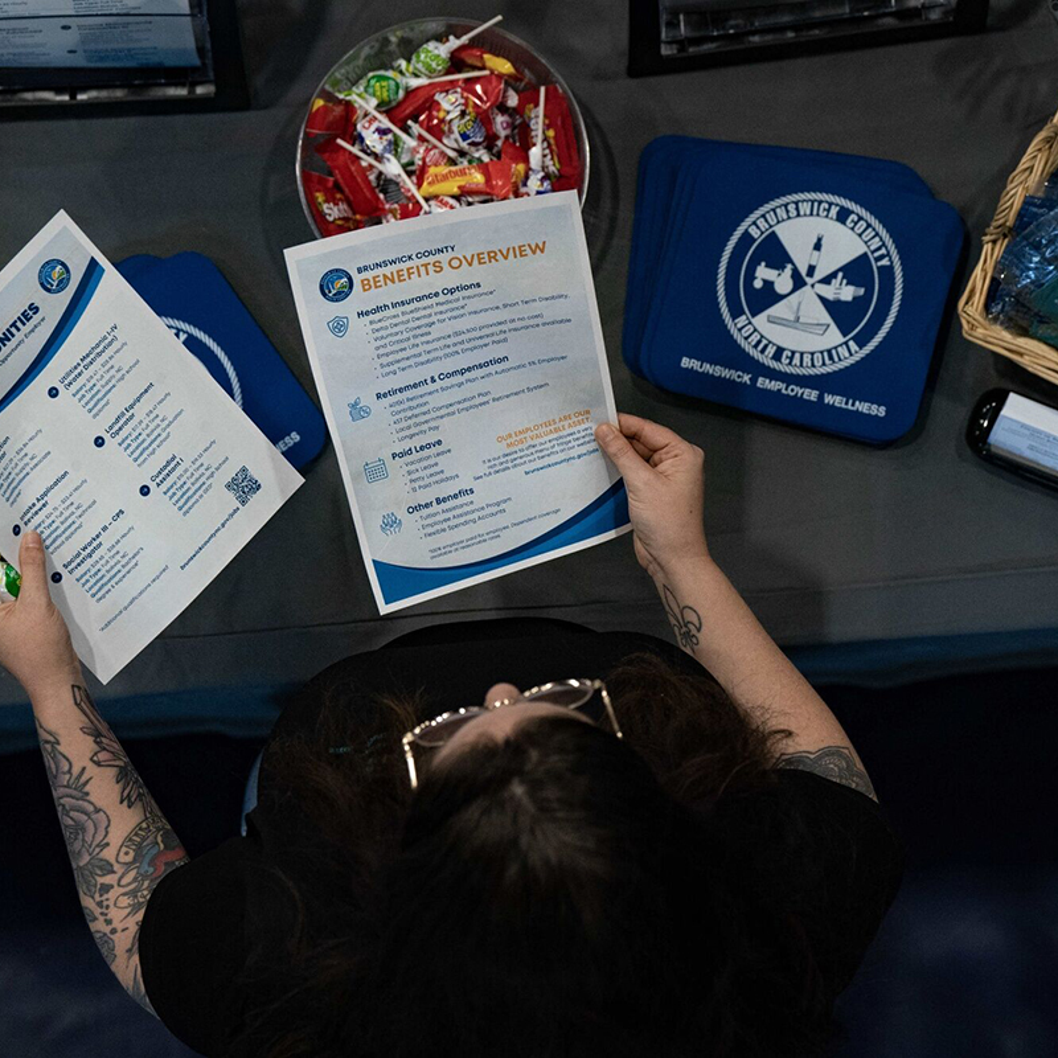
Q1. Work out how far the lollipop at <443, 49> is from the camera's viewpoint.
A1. About 51.3 inches

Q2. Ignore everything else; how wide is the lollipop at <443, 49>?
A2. About 0.9 inches

